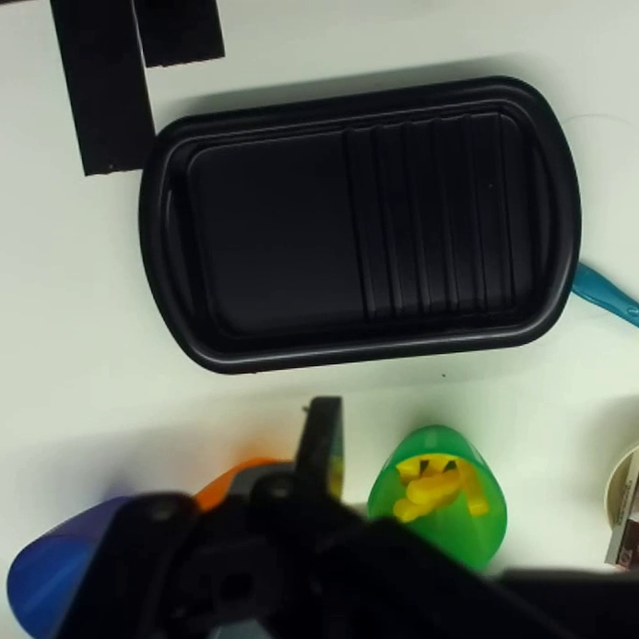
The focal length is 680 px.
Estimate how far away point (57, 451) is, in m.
0.464
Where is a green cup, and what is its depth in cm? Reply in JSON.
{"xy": [468, 536], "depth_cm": 40.6}
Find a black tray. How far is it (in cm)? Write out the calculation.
Location: (362, 219)
Opposite edges: (143, 257), (579, 201)
Apparent size = sqrt((579 - 143)^2 + (257 - 201)^2) = 440 px
Actual size ≈ 26.4 cm
Depth = focal length * actual size / apparent size = 680 * 26.4 / 440 = 40.8 cm
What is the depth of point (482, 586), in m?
0.086
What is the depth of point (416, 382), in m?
0.438
